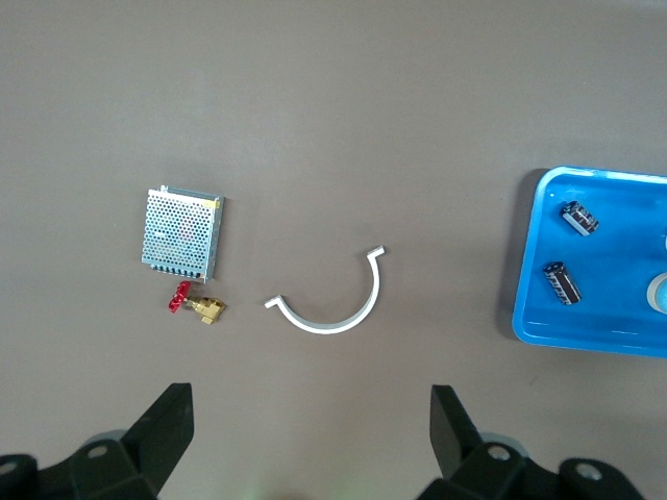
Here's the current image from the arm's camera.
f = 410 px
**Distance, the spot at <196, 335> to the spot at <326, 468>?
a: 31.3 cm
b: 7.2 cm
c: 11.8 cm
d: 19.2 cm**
a

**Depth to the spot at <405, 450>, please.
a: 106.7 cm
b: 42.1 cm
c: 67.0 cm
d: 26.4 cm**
c

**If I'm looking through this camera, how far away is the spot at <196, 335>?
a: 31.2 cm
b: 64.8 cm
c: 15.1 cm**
b

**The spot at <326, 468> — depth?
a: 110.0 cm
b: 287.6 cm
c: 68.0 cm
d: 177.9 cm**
c

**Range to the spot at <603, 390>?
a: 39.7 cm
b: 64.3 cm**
b

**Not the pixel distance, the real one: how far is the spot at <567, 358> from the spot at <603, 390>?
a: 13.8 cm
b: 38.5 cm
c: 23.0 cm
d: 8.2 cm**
d

